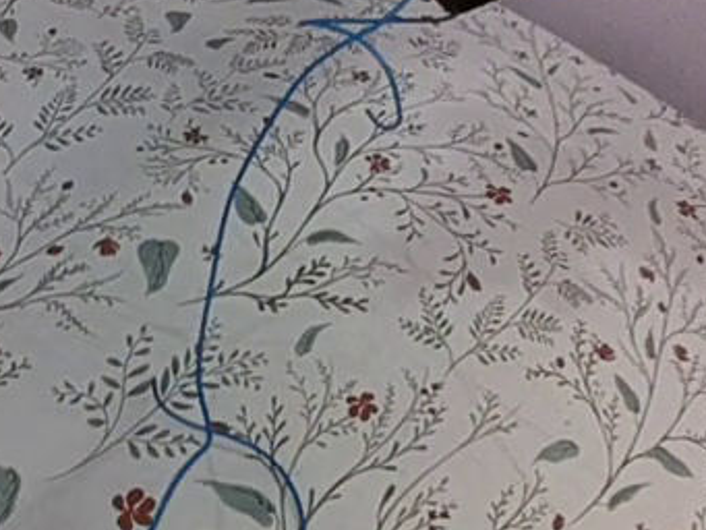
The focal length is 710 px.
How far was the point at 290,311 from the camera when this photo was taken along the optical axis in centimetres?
31.8

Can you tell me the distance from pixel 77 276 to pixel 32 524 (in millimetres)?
118

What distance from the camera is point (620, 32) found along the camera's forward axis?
62.7cm

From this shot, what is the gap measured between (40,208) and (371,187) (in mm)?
178

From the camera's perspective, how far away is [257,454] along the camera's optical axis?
0.875 feet

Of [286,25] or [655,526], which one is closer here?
[655,526]

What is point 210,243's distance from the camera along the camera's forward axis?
1.092 ft

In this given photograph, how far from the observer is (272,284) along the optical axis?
326 millimetres

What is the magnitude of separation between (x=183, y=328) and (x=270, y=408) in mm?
52

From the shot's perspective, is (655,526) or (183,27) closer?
(655,526)

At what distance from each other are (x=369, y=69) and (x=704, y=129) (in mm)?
369

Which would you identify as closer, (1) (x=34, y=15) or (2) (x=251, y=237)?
(2) (x=251, y=237)

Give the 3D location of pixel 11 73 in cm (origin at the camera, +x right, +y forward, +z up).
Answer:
(-20.4, 38.1, 11.8)

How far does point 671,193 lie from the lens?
47.9 cm

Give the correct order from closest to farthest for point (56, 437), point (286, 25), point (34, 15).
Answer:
point (56, 437) < point (34, 15) < point (286, 25)

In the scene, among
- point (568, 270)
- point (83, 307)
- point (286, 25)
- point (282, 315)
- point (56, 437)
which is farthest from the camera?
point (286, 25)

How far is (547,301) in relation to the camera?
14.53 inches

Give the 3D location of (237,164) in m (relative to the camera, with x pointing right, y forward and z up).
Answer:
(-0.062, 0.375, 0.054)

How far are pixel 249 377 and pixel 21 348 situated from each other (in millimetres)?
96

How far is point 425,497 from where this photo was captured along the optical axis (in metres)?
0.274

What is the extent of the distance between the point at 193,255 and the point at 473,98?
254 millimetres

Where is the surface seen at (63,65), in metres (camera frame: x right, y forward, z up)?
(-0.176, 0.398, 0.125)

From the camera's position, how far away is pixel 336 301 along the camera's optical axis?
0.329 meters
